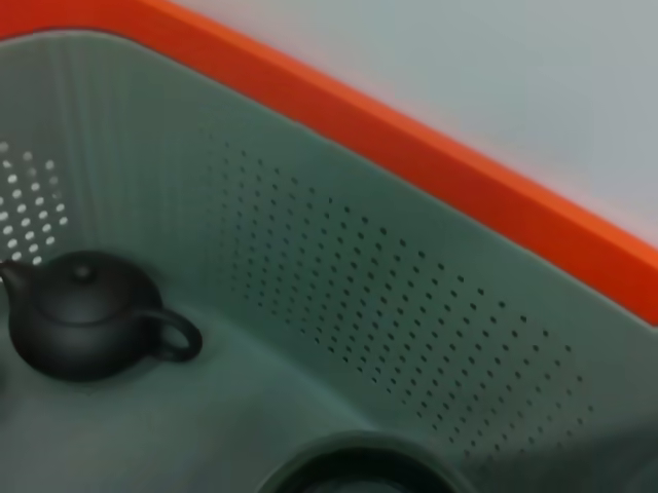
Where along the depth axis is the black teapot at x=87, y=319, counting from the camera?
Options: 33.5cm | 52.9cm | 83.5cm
33.5cm
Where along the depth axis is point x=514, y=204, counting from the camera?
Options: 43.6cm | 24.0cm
24.0cm
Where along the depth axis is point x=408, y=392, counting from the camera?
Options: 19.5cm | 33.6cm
33.6cm
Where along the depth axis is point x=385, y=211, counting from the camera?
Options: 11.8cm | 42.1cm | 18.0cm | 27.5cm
27.5cm
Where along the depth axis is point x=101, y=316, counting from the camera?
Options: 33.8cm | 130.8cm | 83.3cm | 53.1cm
33.8cm
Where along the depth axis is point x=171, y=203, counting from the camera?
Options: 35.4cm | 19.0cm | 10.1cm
35.4cm
